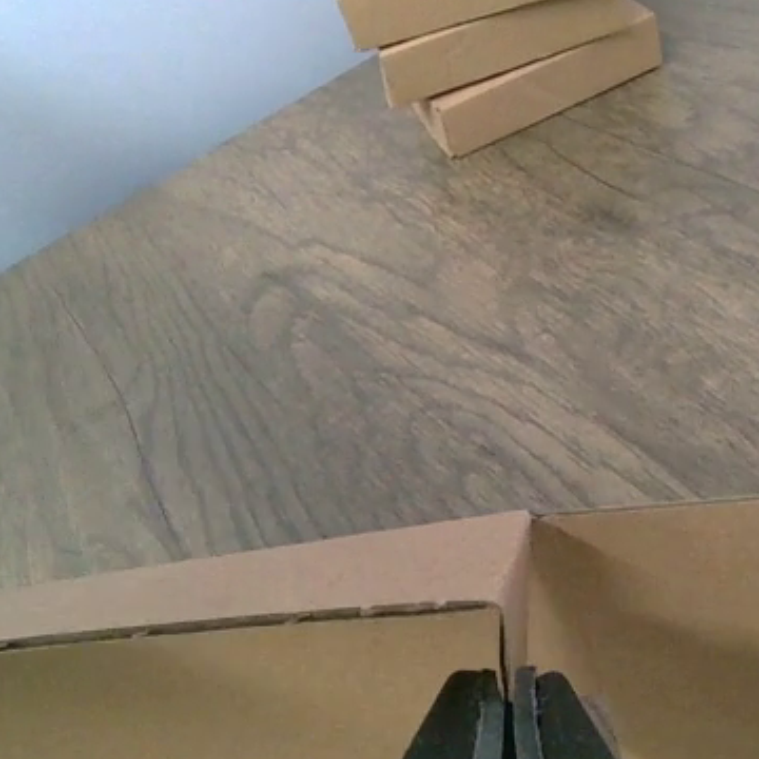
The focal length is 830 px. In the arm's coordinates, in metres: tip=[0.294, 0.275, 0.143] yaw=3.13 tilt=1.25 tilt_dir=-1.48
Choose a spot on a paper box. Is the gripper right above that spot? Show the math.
Paper box: pixel (437, 64)
Going straight down, the gripper lands at: (505, 720)
Offset right in the image ≈ -0.059 m
Offset up in the image ≈ 0.410 m
Image right, in the arm's axes = (cos(yaw), sin(yaw)) = (cos(3.13), sin(3.13)) = (-1.000, 0.012)
Image up, in the arm's axes = (-sin(yaw), cos(yaw)) = (-0.012, -1.000)
Move = offset right · image right + offset up · image up = -0.059 · (-1.000, 0.012) + 0.410 · (-0.012, -1.000) = (0.054, -0.411) m
Goal = tip + move = (0.294, 0.275) + (0.054, -0.411) = (0.348, -0.136) m
Distance to move = √(0.054² + (-0.411)²) = 0.415 m
Lined up (within 0.02 m)? 0.415 ≥ 0.02, so no
